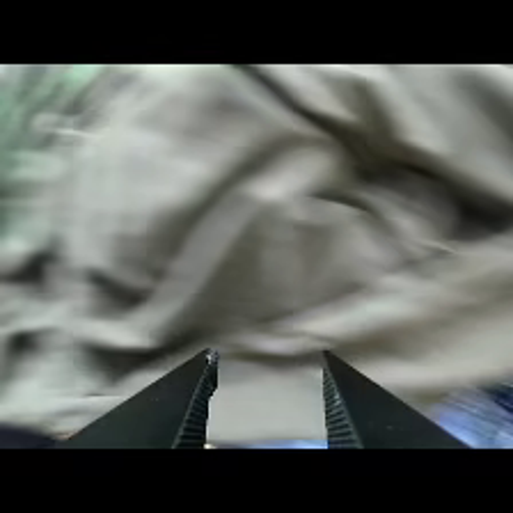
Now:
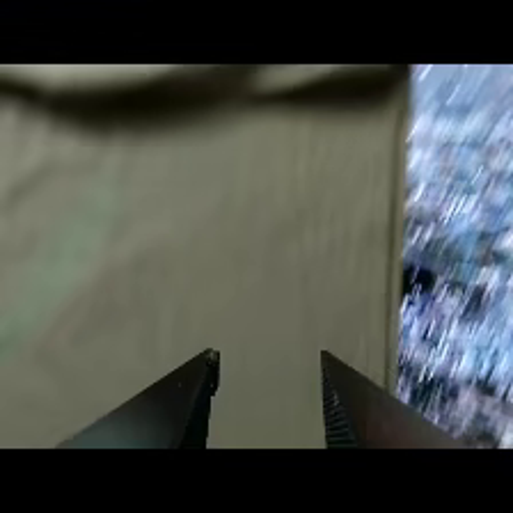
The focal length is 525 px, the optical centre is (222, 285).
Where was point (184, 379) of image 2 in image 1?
on the gripper
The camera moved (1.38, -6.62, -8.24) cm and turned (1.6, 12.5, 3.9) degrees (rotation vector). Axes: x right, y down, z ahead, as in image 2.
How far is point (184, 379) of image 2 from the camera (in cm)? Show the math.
Match in image 1: it moves with the camera, so can't triangulate
Estimated depth ≈ 13.9 cm
